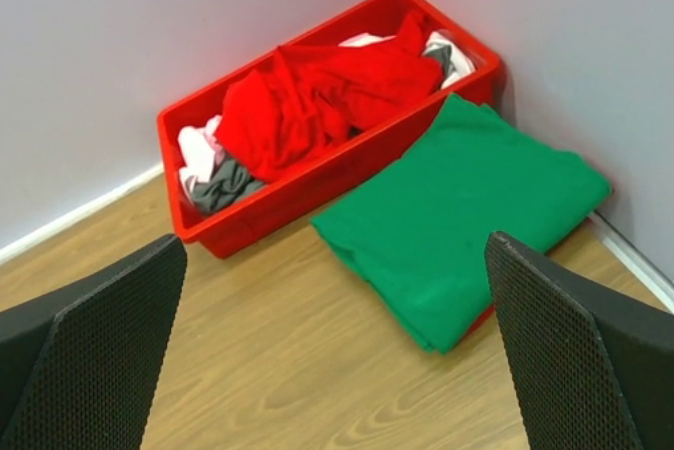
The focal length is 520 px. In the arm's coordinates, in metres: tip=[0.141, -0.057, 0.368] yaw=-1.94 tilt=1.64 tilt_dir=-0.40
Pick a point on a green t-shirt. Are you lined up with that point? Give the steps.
Green t-shirt: at (455, 211)
Where the gripper would land if it went straight down: below the image
Gap right in the image ~ 0.009 m
Gap up in the image ~ 0.254 m
Image right, in the arm's axes = (cos(yaw), sin(yaw)) = (cos(-1.94), sin(-1.94)) = (-0.361, -0.933)
Image up, in the arm's axes = (-sin(yaw), cos(yaw)) = (0.933, -0.361)
Move = gap right * image right + gap up * image up = 0.009 * (-0.361, -0.933) + 0.254 * (0.933, -0.361) = (0.234, -0.100) m
Goal = tip + move = (0.141, -0.057) + (0.234, -0.100) = (0.375, -0.157) m
Distance to move = sqrt(0.234**2 + (-0.100)**2) = 0.254 m
Lined up (within 0.02 m)? 0.254 >= 0.02, so no
